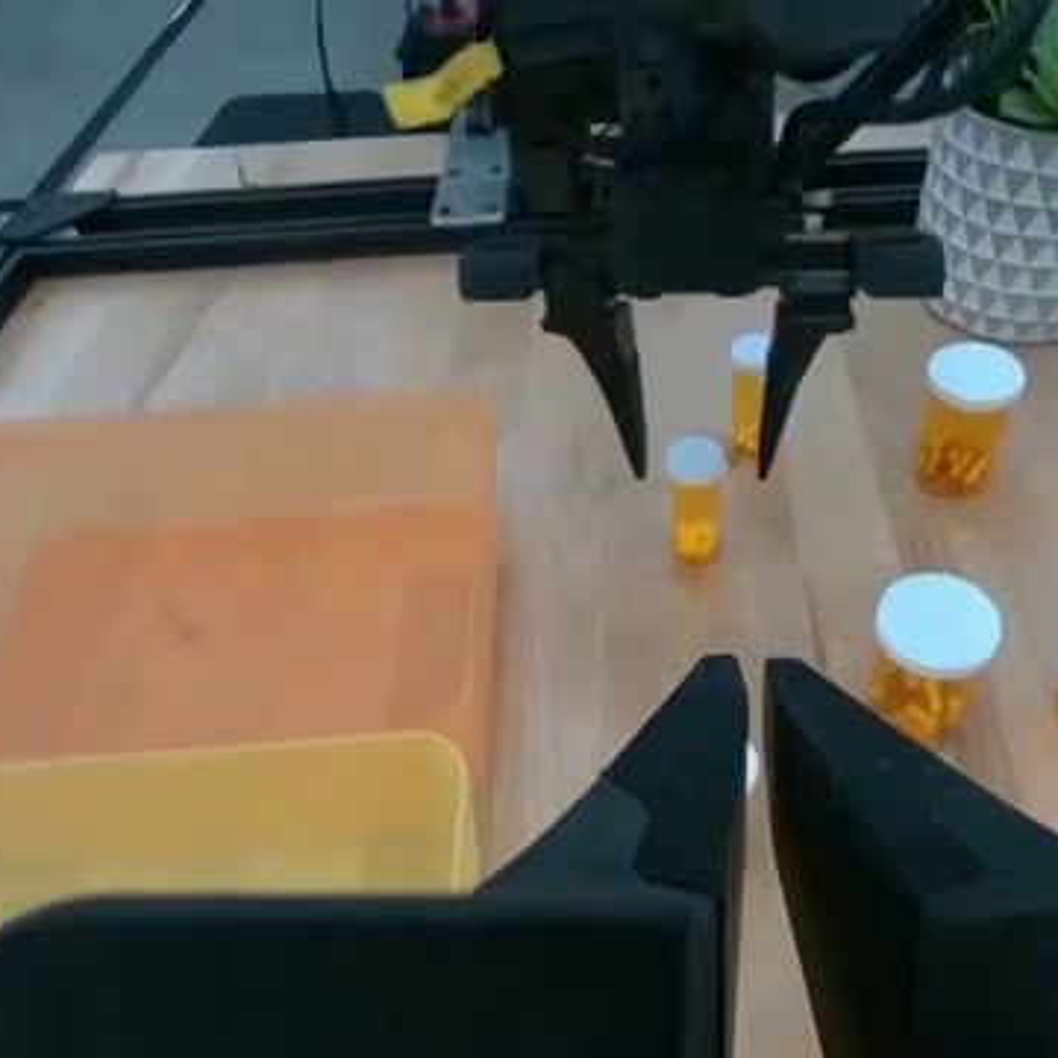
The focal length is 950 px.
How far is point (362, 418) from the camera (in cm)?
44.7
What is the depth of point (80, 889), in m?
0.358
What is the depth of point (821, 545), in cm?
46.0
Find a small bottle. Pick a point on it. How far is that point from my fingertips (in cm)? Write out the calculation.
Where the fingertips would meet: pixel (757, 704), depth ≈ 11.0 cm
Small bottle: pixel (938, 615), depth ≈ 34.9 cm
Ahead = object depth - fingertip depth = 34.9 - 11.0 = 23.9 cm
Right of the fingertips ≈ 8.9 cm
Down from the fingertips ≈ 1.0 cm
Distance = √(ahead² + right² + down²) = √(23.9² + 8.9² + 1.0²) = 25.5 cm
